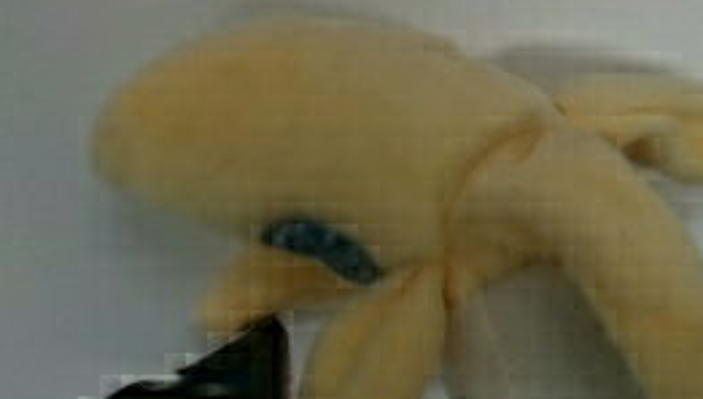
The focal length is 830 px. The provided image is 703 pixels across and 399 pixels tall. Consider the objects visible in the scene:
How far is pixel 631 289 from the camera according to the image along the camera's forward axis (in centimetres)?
14.1

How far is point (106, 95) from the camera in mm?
168

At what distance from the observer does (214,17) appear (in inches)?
6.65

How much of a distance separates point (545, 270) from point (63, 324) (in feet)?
0.314

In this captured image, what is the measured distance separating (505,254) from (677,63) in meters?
0.056

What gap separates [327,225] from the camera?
0.512 feet

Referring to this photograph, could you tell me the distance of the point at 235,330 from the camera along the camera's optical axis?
0.169 meters

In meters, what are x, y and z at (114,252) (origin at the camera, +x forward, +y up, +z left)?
(0.168, -0.011, 0.049)

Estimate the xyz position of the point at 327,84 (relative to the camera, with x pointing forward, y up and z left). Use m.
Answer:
(0.153, 0.021, 0.004)

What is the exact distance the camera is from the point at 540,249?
148mm

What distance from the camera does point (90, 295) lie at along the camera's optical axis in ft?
0.550

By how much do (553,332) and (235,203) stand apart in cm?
6.3

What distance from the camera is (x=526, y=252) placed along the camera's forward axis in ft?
0.490

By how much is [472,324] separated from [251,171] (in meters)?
0.050

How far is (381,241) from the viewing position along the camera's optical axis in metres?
0.154

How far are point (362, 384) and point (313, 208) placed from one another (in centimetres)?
3.3

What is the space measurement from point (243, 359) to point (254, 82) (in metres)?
0.052

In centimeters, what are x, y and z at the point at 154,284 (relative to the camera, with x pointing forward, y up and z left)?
(17.0, -1.8, 4.1)
